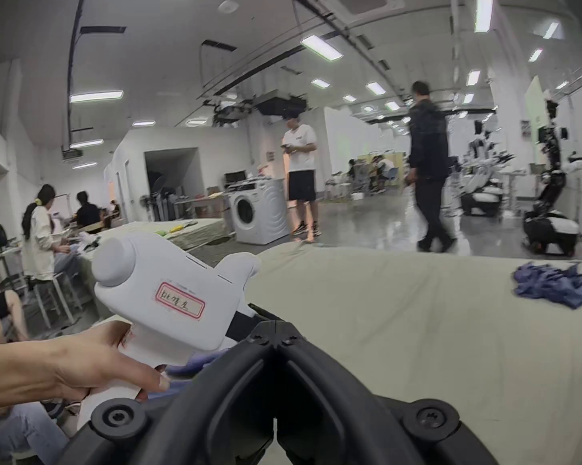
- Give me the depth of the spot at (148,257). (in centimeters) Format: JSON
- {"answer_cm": 14.4}
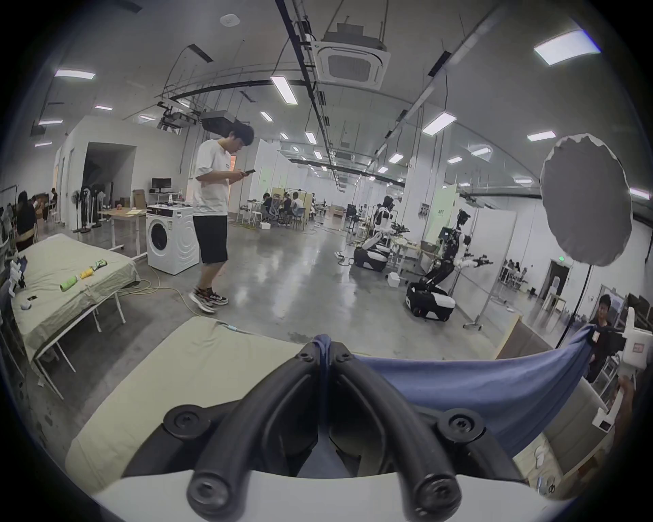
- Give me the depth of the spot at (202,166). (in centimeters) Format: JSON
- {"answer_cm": 112.7}
